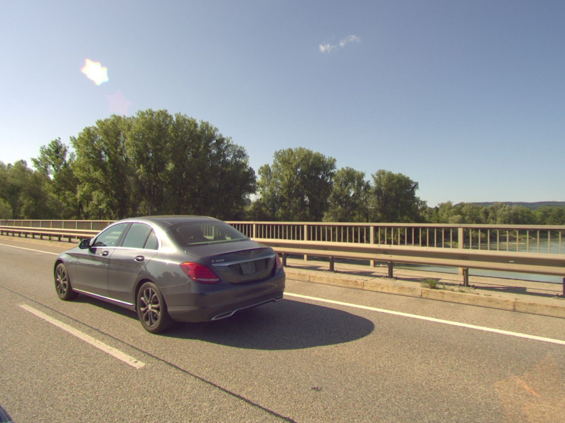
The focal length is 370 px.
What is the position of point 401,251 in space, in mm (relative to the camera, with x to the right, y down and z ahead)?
(2162, 712, 6816)

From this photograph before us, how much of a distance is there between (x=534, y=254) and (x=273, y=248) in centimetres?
390

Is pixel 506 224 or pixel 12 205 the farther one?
pixel 12 205

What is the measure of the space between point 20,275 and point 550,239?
11.3m

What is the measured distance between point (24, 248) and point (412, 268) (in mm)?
16280

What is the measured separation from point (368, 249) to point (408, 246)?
820 mm

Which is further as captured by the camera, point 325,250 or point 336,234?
point 336,234

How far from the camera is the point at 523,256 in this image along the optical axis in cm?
556

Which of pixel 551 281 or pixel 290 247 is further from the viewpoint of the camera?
pixel 551 281

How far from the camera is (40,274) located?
29.5ft

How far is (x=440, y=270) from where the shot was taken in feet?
25.7

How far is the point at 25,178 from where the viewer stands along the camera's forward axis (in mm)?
77640

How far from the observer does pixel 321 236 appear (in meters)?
9.52

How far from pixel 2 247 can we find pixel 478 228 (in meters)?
19.0

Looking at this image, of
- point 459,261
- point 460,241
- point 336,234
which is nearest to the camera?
point 459,261

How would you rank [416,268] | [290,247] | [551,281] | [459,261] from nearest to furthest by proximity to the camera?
[290,247]
[459,261]
[551,281]
[416,268]

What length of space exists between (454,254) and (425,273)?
154cm

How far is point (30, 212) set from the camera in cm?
7695

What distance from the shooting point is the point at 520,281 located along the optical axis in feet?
21.7

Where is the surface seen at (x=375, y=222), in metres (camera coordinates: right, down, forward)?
(2.13, 0.26, 8.55)

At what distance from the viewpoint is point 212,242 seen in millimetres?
4441

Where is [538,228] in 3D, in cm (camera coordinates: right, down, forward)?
(451, 28, 666)

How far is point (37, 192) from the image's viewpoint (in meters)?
77.6
